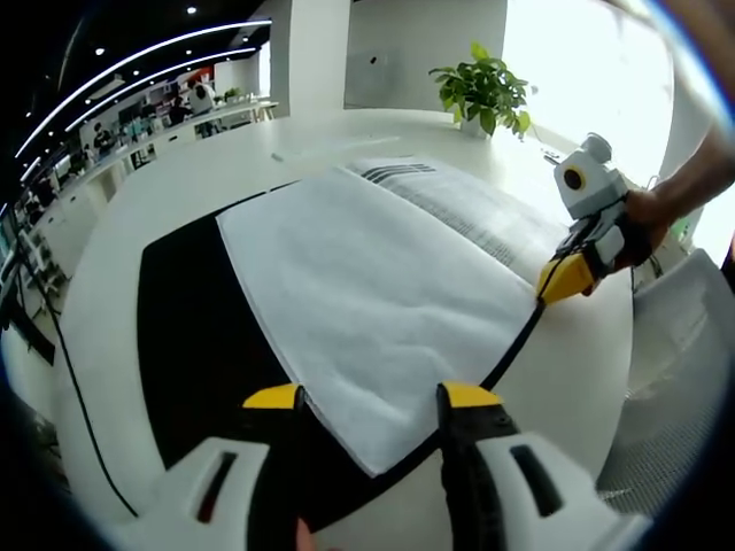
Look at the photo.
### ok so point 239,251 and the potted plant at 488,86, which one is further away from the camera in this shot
potted plant at 488,86

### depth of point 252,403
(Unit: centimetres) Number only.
8.3

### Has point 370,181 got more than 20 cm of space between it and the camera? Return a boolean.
True

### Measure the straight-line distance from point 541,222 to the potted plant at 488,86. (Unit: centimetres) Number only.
65.0

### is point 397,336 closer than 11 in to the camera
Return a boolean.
True

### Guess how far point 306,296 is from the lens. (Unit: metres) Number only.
0.167

